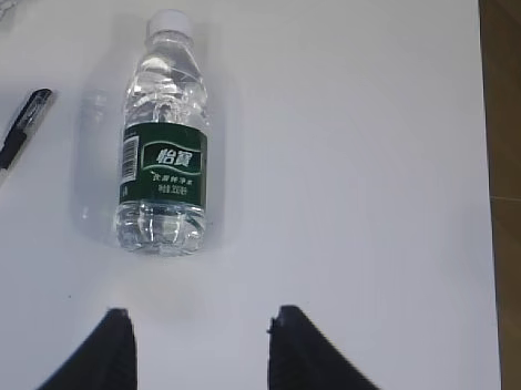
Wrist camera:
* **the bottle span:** 0.18 m.
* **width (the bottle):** 0.06 m.
